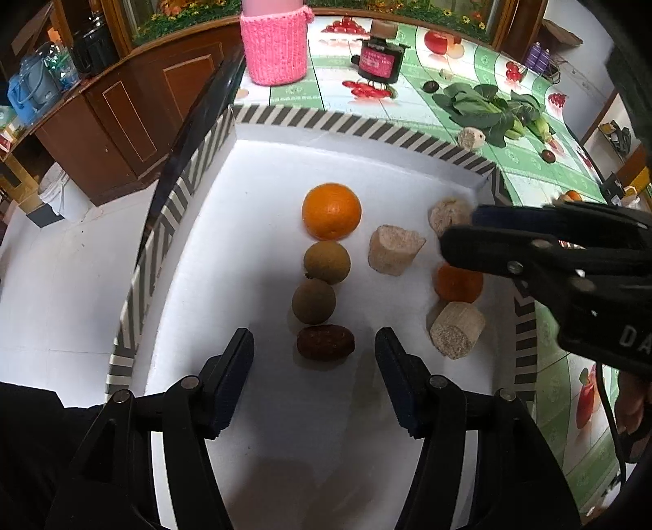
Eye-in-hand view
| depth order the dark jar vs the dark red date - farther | the dark jar |
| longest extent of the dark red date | 0.029 m |
